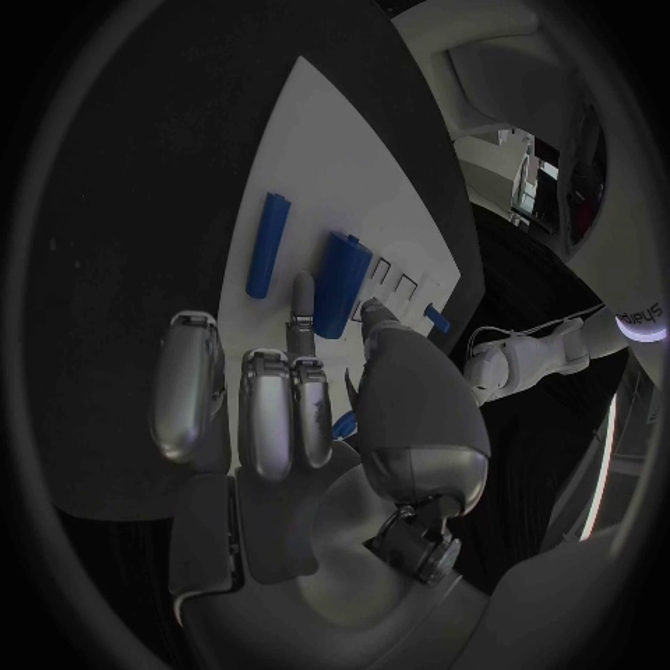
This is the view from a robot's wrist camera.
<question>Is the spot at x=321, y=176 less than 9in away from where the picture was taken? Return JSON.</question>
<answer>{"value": true}</answer>
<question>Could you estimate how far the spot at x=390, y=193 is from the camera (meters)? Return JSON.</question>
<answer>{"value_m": 0.140}</answer>
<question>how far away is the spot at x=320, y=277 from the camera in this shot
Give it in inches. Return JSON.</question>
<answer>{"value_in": 5.1}</answer>
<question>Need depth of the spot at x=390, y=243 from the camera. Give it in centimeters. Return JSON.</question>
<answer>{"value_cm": 17.0}</answer>
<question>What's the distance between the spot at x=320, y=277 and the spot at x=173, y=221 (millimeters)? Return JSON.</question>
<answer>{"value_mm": 97}</answer>
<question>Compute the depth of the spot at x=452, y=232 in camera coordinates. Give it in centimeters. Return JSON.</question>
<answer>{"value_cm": 23.1}</answer>
